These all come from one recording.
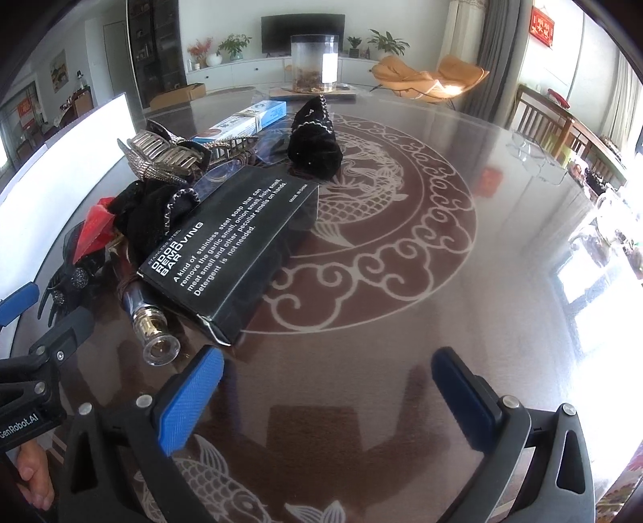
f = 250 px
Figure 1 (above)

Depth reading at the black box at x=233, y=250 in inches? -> 4.4 inches
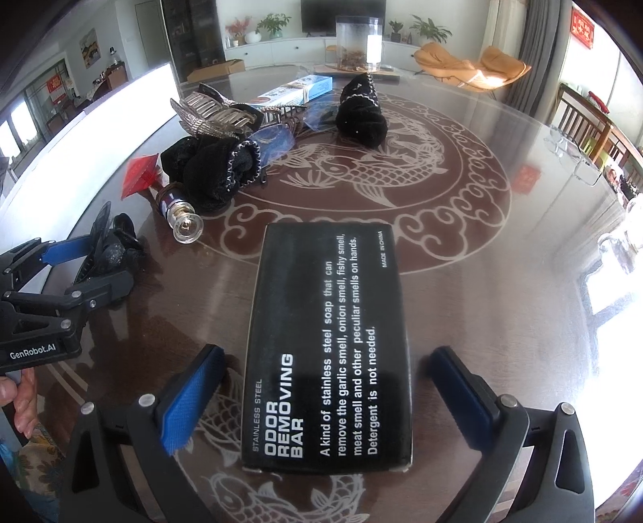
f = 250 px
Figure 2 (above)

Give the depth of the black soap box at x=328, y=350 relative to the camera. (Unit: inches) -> 3.3 inches
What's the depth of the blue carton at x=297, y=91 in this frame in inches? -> 9.4 inches
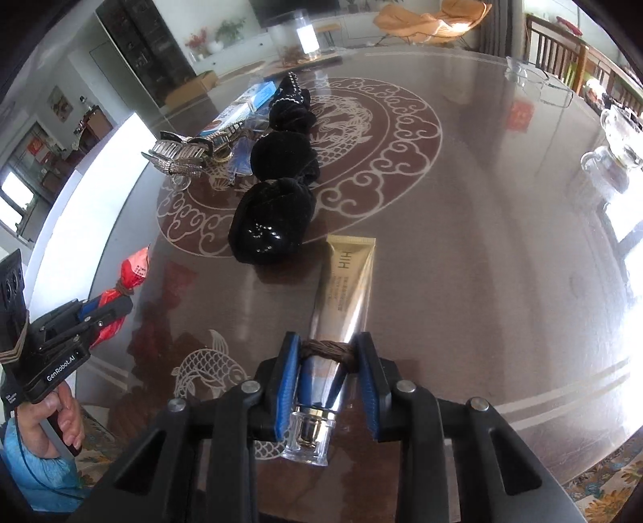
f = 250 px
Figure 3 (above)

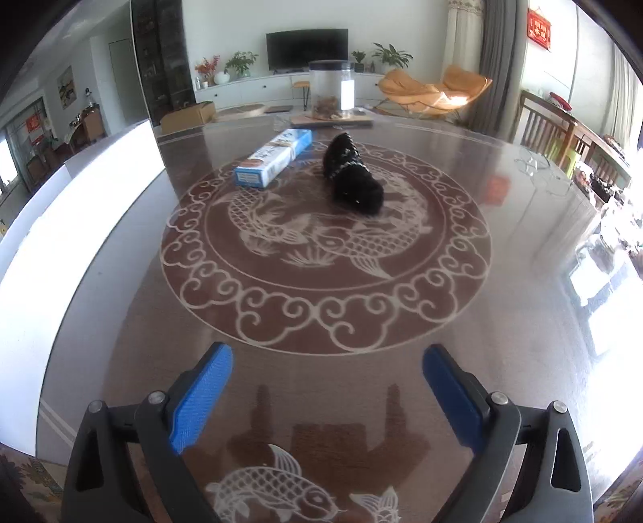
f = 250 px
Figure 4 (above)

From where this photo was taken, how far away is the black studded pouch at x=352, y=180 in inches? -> 8.5 inches
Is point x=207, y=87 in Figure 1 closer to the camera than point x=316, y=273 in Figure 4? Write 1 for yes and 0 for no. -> 0
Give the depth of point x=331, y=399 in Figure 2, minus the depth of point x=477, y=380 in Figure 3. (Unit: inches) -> -1.6 inches
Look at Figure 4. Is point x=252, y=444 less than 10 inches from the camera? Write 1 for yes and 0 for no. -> 1
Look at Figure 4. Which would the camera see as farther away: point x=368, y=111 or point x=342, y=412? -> point x=368, y=111
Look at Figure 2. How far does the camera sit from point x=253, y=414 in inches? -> 2.8 inches
